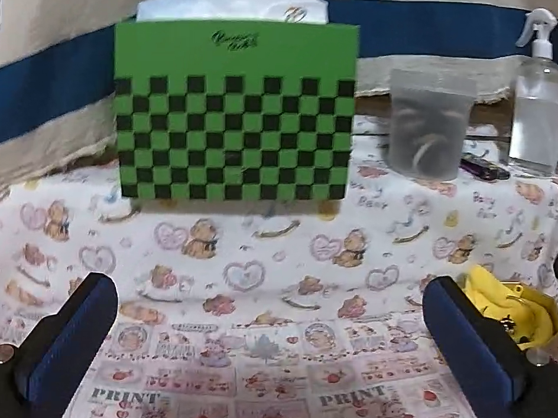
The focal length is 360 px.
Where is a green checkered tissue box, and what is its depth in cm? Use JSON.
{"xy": [224, 108], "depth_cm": 24.8}
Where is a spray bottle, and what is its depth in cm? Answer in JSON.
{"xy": [542, 90], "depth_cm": 34.9}
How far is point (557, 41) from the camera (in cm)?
32.5
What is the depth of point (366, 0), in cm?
34.5
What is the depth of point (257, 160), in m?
0.263
